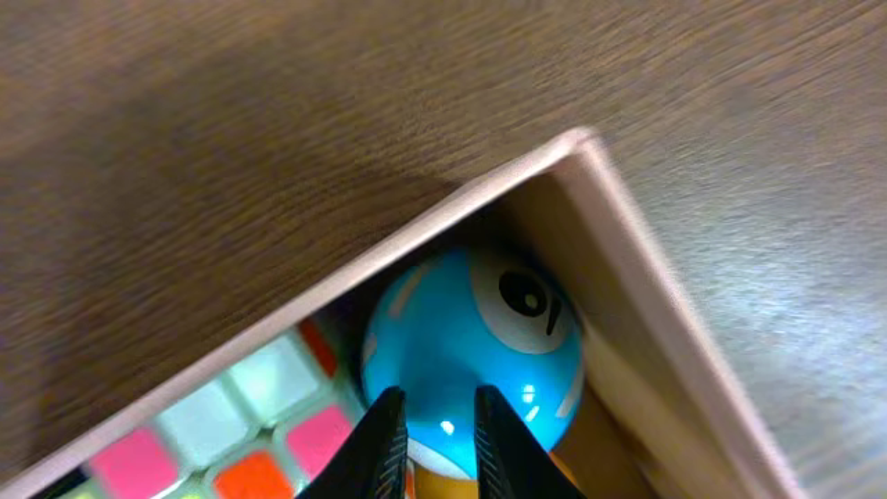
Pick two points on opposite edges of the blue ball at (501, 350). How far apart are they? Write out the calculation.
True size: about 5.6 cm
Edges: (369, 399), (577, 322)
Size in pixels = sqrt((577 - 369)^2 + (399 - 322)^2) = 222 px
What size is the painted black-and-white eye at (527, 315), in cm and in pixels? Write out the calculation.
True size: about 3.0 cm
Edges: (472, 260), (558, 346)
Size in pixels = sqrt((558 - 472)^2 + (346 - 260)^2) = 122 px
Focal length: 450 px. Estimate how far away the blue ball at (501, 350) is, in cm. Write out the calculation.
Depth = focal length * true size / size in pixels = 450 * 5.6 / 222 = 11.4 cm
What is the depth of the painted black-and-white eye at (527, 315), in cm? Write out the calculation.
Depth = focal length * true size / size in pixels = 450 * 3.0 / 122 = 11.1 cm
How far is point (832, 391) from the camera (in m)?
0.183
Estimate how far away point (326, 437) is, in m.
0.105
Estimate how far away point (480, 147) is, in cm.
16.3
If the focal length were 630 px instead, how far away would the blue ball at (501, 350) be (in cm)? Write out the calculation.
Depth = focal length * true size / size in pixels = 630 * 5.6 / 222 = 15.9 cm
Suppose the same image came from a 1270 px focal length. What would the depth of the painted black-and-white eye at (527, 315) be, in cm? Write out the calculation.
Depth = focal length * true size / size in pixels = 1270 * 3.0 / 122 = 31.2 cm
